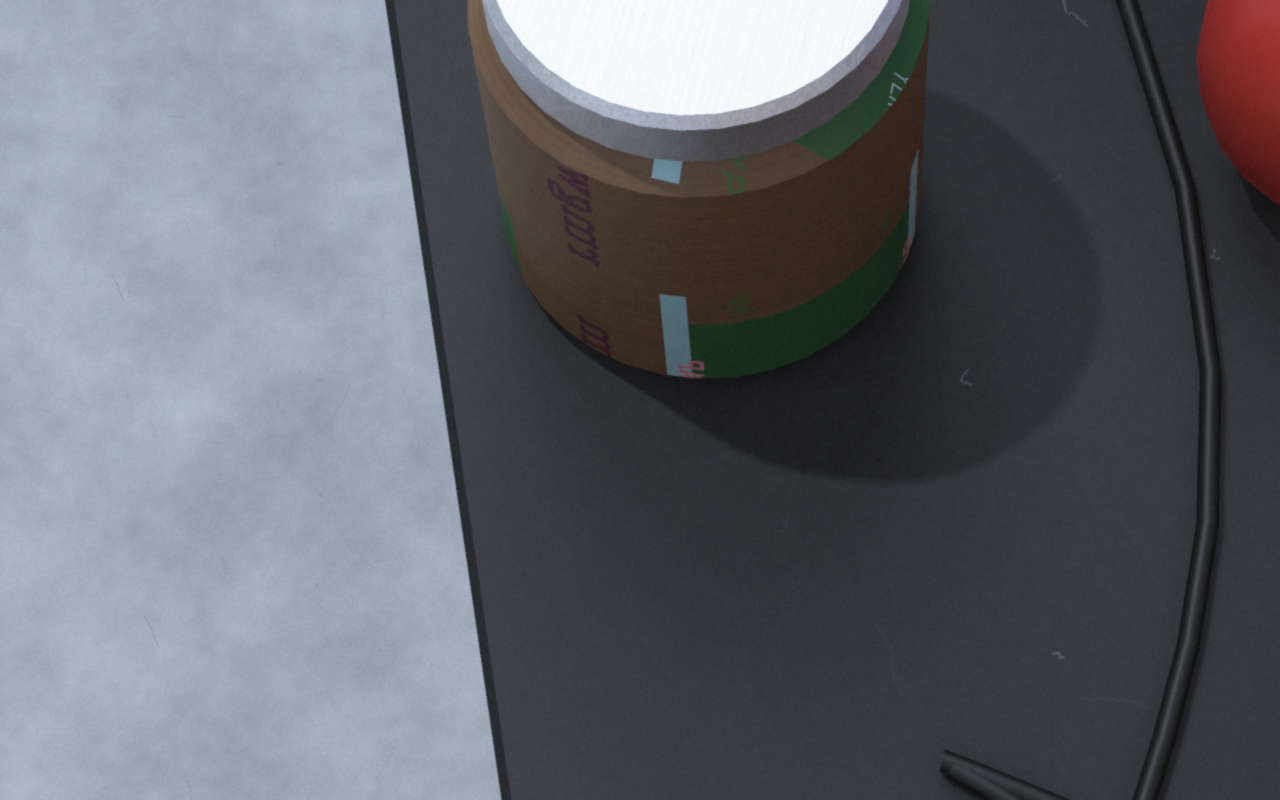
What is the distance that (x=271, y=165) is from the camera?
1612mm

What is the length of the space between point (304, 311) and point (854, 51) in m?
1.016

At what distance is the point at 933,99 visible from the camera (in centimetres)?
69.0

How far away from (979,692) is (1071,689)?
0.058 ft

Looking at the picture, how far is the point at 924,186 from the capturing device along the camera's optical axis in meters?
0.681

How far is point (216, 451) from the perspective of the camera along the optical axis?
1.545 m

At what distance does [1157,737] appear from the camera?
62.2cm

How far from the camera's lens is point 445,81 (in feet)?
2.293

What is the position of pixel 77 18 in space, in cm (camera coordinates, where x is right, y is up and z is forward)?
(-28.5, 19.4, 165.6)

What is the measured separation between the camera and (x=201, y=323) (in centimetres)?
157.6

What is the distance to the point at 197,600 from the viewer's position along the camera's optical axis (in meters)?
1.512

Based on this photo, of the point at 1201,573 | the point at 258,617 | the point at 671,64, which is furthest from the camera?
the point at 258,617

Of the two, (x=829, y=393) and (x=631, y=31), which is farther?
(x=829, y=393)

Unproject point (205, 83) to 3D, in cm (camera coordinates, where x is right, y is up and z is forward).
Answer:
(-21.8, 15.9, 163.5)

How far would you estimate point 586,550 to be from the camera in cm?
64.9

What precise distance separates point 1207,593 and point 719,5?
0.153m

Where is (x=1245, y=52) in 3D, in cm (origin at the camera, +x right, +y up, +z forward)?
(11.8, 6.8, 63.4)

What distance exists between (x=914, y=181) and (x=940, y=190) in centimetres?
3.6

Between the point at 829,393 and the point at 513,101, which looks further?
the point at 829,393

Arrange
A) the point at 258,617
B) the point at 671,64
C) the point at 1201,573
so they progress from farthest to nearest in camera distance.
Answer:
the point at 258,617, the point at 1201,573, the point at 671,64

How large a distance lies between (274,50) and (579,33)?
1077 mm

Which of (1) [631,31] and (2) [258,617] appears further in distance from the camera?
(2) [258,617]
